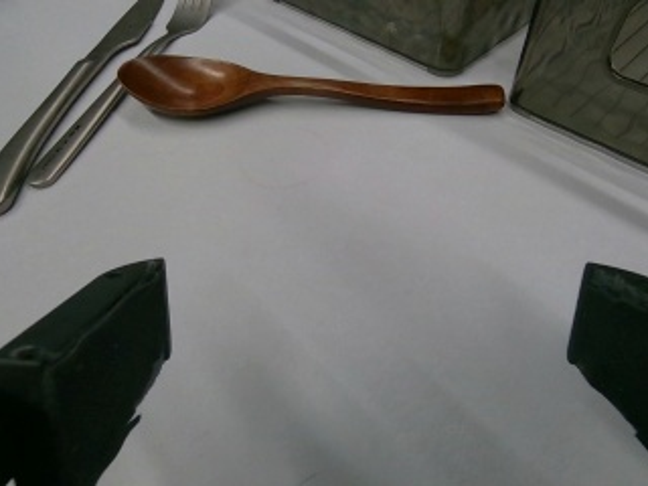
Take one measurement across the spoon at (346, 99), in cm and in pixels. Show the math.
True span ≈ 17.5 cm
Edges: (119, 81), (493, 112)
Span in the image = √((493 − 119)² + (112 − 81)²) = 375 px
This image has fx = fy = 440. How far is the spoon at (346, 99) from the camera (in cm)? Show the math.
Distance = focal length × true span ÷ span in the image = 440 × 17.5 ÷ 375 = 20.5 cm
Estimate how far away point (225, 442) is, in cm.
12.3
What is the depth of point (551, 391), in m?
0.125
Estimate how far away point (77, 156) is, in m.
0.204
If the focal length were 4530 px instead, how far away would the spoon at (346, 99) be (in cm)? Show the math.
Distance = focal length × true span ÷ span in the image = 4530 × 17.5 ÷ 375 = 211.4 cm
